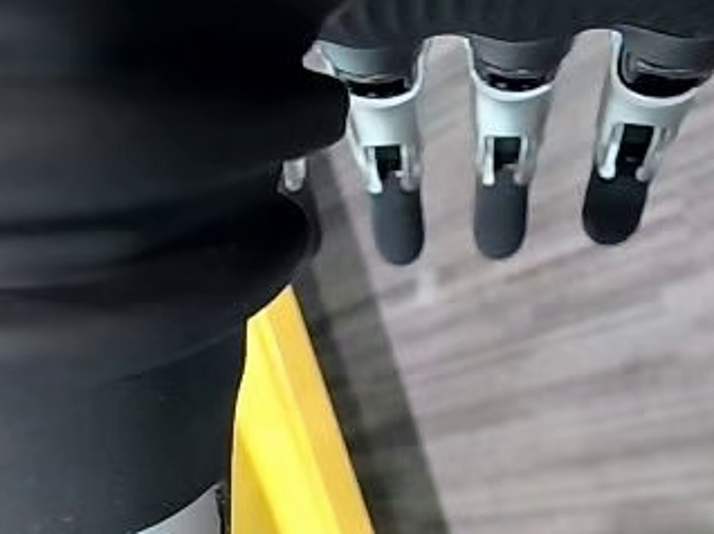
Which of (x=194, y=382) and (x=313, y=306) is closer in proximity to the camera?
(x=194, y=382)

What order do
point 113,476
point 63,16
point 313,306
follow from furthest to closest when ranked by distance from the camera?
1. point 313,306
2. point 113,476
3. point 63,16

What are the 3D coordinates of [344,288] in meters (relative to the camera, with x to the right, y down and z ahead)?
(-0.013, 0.027, 0.880)

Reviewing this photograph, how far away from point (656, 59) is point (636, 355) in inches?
22.22

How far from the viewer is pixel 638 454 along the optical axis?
2.114 ft

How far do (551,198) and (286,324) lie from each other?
283 mm

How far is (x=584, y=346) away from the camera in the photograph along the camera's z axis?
67.1 centimetres

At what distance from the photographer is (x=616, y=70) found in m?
0.144

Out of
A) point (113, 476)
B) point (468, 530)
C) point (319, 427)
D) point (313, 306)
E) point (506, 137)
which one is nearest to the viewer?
point (113, 476)

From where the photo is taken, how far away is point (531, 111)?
16.2 centimetres

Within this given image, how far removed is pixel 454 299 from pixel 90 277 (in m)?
0.724

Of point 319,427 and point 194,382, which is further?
point 319,427

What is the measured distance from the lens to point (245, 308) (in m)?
0.068

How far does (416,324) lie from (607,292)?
0.784 feet

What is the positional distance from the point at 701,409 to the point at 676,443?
0.043 meters

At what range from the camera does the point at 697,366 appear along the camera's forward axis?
0.599 metres

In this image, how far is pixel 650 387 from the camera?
0.630 metres

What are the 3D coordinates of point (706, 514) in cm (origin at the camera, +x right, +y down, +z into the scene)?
(32.8, 23.2, 60.5)

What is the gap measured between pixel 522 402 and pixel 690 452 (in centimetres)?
18.2

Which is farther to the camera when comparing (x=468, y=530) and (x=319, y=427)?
(x=468, y=530)

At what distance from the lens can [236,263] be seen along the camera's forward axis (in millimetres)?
65

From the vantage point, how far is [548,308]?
0.695 metres

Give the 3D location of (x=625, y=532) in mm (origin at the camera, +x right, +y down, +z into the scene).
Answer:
(272, 270, 663)
